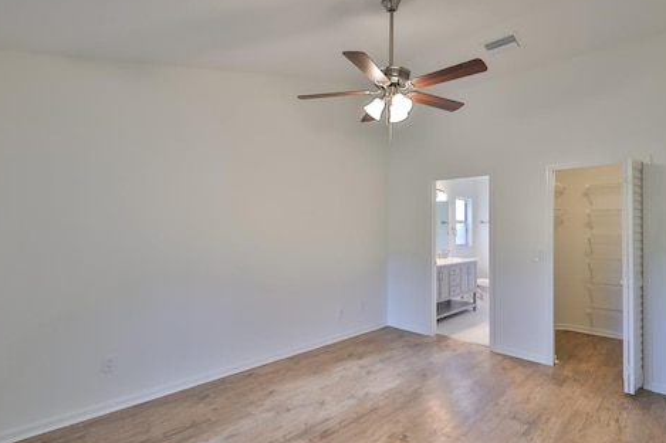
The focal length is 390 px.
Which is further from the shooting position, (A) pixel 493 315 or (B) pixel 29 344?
(A) pixel 493 315

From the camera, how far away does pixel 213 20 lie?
2.64m

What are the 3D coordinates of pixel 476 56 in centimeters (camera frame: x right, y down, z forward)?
(136, -156, 361)

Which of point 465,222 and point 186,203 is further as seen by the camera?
point 465,222

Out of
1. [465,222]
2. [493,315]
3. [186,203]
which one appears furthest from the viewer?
[465,222]

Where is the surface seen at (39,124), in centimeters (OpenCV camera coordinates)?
(-205, -68, 278)

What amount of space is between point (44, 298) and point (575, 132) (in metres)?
4.70

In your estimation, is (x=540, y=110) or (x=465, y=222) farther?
(x=465, y=222)

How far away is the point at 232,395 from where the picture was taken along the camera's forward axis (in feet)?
11.1

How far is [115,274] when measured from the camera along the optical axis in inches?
124

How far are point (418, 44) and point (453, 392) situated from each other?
3.06 meters

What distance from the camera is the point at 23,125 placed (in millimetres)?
2729

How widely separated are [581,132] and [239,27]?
3.24 m

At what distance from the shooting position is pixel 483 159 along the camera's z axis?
14.4ft

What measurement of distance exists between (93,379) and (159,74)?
2485mm

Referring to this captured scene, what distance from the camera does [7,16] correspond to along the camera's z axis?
88.7 inches

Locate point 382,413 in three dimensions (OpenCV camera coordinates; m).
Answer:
(0.39, 1.48, 3.02)

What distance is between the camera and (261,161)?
4013 millimetres

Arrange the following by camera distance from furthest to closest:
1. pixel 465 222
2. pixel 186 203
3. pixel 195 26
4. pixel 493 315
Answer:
1. pixel 465 222
2. pixel 493 315
3. pixel 186 203
4. pixel 195 26

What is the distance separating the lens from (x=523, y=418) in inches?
114

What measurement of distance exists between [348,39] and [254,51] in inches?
31.2

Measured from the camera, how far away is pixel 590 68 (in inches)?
142

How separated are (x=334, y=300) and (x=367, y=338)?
26.0 inches
